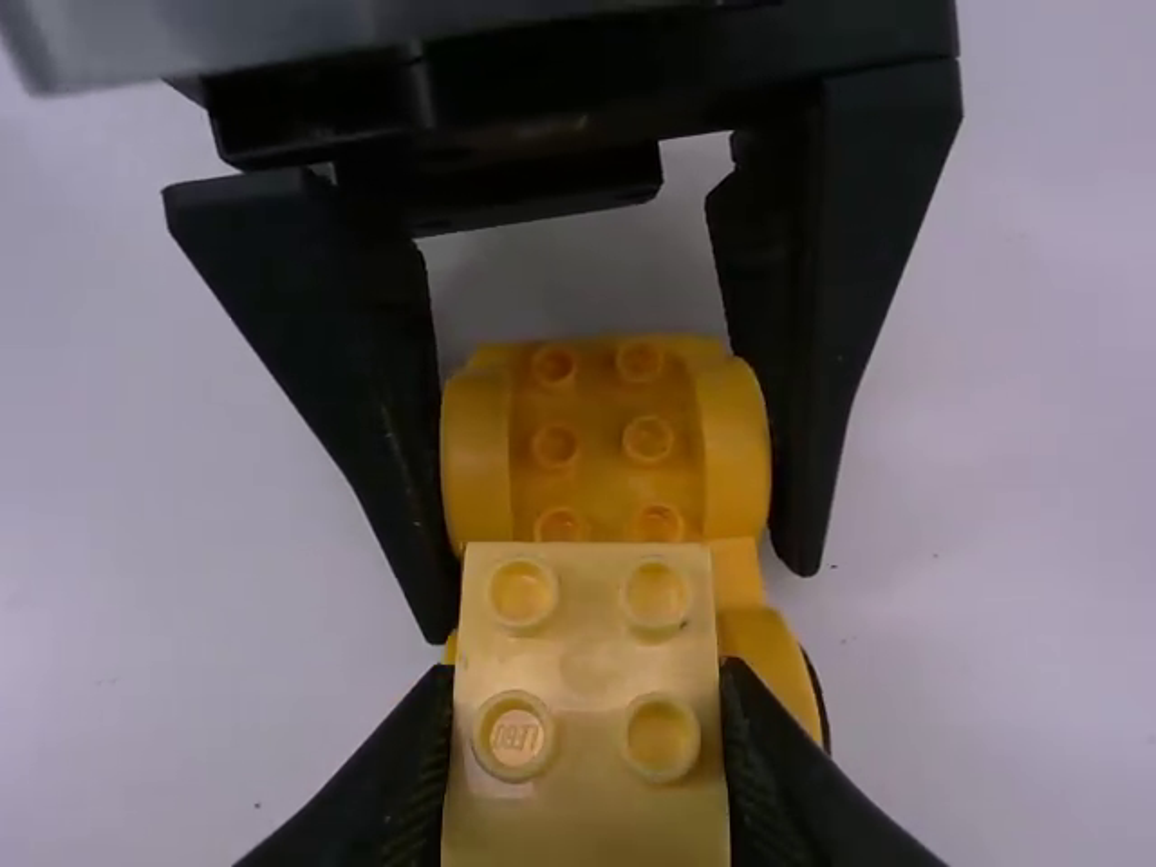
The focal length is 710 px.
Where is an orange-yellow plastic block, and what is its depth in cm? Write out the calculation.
Location: (587, 739)
Edges: (456, 704), (717, 704)
Size in pixels = 717 - 456 = 261 px
Real size ≈ 3.2 cm
Distance = focal length × real size / size in pixels = 710 × 3.2 / 261 = 8.7 cm
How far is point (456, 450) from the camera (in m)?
0.108
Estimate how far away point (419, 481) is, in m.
0.109
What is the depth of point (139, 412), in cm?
15.6
